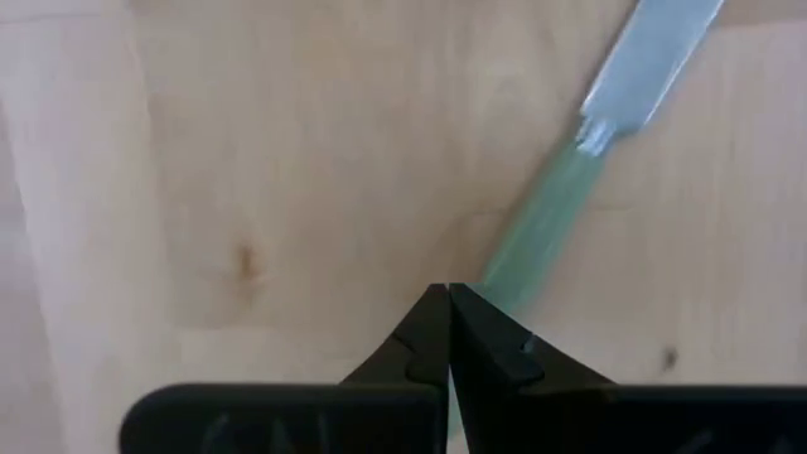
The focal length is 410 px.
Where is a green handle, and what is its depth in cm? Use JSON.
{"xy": [520, 265], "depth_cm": 11.9}
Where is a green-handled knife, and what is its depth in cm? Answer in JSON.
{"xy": [668, 23], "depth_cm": 10.7}
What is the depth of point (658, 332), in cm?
11.9
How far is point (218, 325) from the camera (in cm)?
13.0
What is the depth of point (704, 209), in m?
0.113
